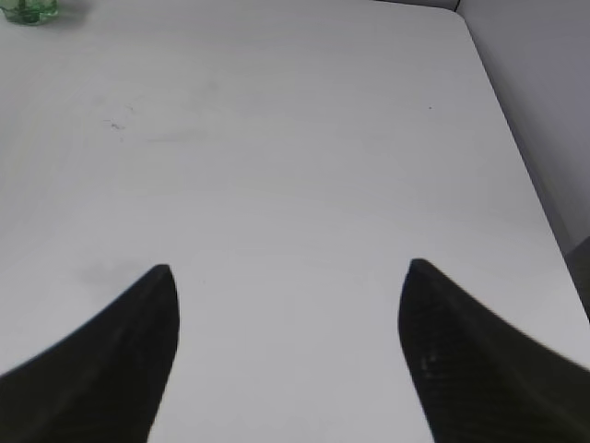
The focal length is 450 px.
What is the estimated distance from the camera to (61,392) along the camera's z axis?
0.219 ft

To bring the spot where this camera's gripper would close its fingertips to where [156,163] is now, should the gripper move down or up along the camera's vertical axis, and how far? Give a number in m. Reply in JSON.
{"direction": "up", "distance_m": 0.062}

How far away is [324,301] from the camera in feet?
1.120

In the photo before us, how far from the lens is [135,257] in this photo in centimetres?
34.4

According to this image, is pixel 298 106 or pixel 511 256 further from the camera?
pixel 298 106

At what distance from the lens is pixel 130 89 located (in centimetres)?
45.7

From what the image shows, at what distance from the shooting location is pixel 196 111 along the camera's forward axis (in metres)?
0.449

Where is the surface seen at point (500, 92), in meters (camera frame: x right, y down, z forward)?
(0.251, -0.138, 0.564)

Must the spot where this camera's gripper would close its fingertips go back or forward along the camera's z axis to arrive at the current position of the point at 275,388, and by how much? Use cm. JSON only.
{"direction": "forward", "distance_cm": 17.8}

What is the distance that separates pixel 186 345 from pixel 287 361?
0.069 meters

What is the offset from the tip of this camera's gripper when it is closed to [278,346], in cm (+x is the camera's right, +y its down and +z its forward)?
(-1.1, 7.3, 19.5)

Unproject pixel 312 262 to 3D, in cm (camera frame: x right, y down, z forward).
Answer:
(1.3, 4.6, 36.0)

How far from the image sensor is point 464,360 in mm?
86

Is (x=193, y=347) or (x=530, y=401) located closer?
(x=530, y=401)

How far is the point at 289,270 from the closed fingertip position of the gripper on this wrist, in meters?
0.234

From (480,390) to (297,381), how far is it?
0.243 meters

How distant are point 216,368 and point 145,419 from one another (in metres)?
0.216

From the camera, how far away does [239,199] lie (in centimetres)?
38.9

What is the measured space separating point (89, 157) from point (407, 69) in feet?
1.178

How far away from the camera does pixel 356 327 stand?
13.06 inches

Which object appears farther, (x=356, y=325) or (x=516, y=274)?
(x=516, y=274)

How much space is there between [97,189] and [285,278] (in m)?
0.174

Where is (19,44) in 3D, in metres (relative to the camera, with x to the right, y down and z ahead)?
(-0.292, -0.168, 0.480)

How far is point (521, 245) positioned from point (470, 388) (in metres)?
0.354

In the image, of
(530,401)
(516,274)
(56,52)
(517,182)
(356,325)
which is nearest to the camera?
(530,401)

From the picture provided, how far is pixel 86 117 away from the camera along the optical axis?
1.397ft

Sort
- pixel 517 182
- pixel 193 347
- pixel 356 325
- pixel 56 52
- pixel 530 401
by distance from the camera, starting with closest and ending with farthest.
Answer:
1. pixel 530 401
2. pixel 193 347
3. pixel 356 325
4. pixel 517 182
5. pixel 56 52
